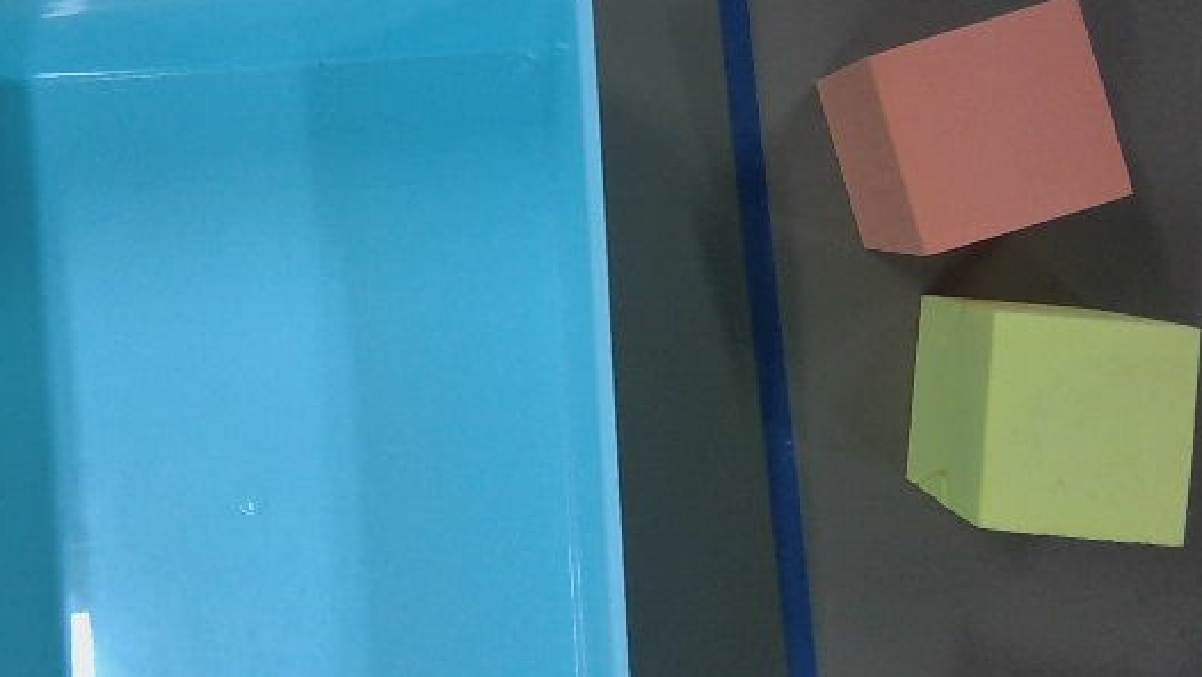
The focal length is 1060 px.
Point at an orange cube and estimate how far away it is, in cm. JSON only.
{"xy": [972, 131], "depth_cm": 30.6}
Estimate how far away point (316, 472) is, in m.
0.367
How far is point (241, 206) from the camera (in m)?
0.366
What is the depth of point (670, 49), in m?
0.364
